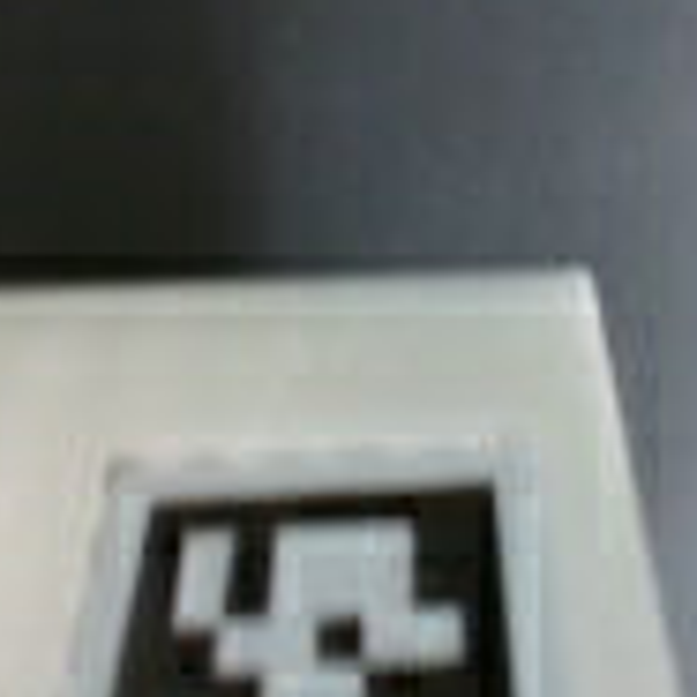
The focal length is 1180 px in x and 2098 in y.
Give me the depth of the point at <116, 33>.
(1) 7.5 inches
(2) 4.6 inches
2
Please tell me the depth of the point at <3, 123> as seen from the camera.
(1) 7.8 inches
(2) 13.0 inches
(3) 2.8 inches
(4) 4.7 inches
4
please estimate depth for the point at <678, 78>
(1) 3.0 inches
(2) 4.6 inches
(3) 1.9 inches
(4) 7.1 inches
2
